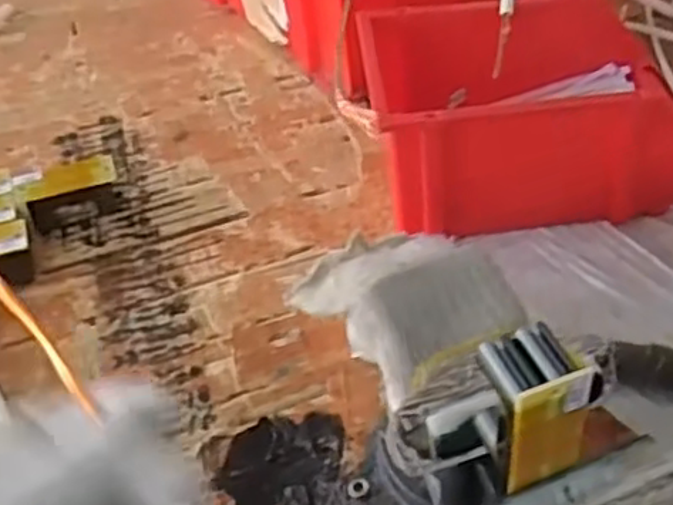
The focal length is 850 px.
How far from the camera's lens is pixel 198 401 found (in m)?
0.541

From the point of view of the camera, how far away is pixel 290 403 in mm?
533

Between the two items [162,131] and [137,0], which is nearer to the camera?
[162,131]

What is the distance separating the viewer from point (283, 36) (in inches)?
32.86

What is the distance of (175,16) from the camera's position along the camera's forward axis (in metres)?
0.929

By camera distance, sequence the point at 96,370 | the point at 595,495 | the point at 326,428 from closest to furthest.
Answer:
the point at 595,495 → the point at 326,428 → the point at 96,370

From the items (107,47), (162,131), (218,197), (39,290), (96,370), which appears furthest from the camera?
(107,47)

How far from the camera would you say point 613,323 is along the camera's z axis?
0.563 m

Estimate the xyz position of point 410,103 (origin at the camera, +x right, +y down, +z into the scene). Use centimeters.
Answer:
(6.1, -12.4, 70.0)

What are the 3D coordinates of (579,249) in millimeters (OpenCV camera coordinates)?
(178, -2, 608)

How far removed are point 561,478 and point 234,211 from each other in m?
0.405

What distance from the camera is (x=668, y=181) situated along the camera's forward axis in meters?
0.602

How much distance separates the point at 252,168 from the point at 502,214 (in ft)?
0.718

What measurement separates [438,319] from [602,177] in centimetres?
24.3

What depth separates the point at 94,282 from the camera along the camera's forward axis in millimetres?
633

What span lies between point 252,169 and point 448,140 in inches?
8.48

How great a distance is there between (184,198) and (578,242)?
0.313m

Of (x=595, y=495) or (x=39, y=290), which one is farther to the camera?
(x=39, y=290)

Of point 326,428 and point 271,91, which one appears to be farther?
point 271,91

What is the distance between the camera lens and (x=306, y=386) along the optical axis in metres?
0.542

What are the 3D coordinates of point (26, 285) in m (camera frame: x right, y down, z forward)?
(-0.216, 0.023, 0.634)

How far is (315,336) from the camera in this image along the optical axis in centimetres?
57.0

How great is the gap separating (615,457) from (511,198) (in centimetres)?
30.0
